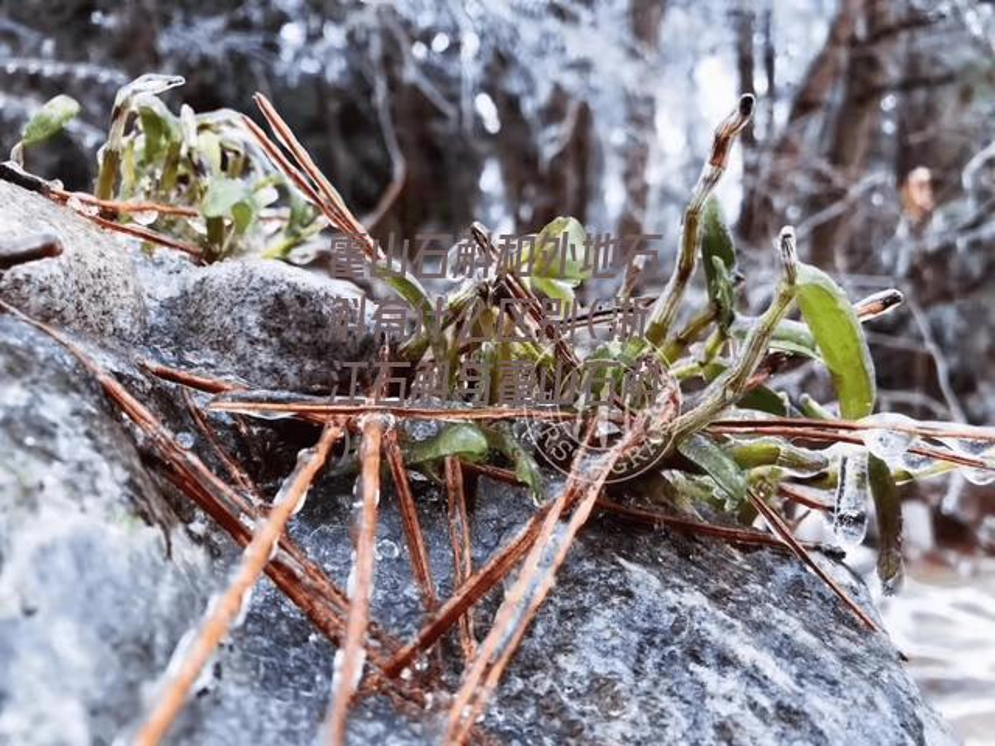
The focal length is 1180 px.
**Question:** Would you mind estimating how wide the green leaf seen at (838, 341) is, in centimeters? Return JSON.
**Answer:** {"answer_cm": 1.0}

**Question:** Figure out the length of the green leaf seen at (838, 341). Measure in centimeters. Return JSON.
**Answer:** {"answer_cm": 3.6}

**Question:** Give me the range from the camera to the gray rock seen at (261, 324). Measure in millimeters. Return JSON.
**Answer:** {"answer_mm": 277}

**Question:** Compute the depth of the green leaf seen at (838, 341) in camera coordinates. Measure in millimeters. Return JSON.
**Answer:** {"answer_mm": 267}

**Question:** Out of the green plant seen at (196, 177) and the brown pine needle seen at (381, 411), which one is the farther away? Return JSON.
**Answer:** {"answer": "green plant"}

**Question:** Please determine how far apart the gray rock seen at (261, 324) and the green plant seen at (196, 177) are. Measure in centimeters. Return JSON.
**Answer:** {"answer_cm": 11.7}

